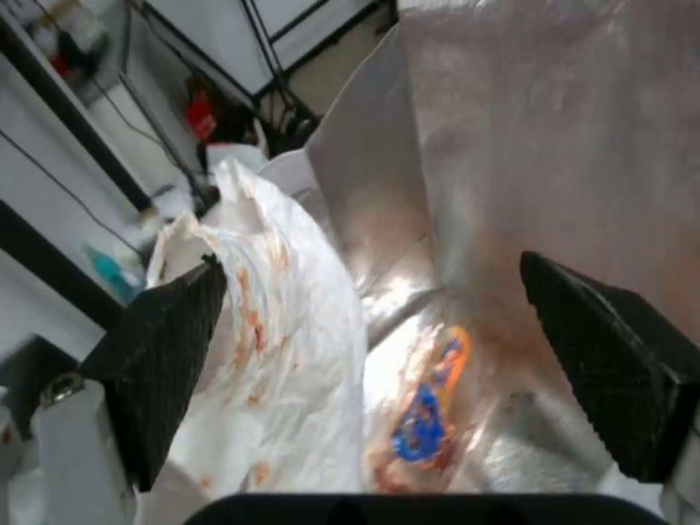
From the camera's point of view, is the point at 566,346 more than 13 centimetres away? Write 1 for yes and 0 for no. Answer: 0
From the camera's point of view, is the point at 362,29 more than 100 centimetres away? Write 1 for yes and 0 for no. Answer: 1
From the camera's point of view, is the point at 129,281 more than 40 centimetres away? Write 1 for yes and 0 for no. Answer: 1
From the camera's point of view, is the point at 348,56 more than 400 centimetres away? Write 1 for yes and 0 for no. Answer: 0
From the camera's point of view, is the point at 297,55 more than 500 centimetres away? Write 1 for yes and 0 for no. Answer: 0
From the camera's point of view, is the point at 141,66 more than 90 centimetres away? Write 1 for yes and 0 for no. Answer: 1
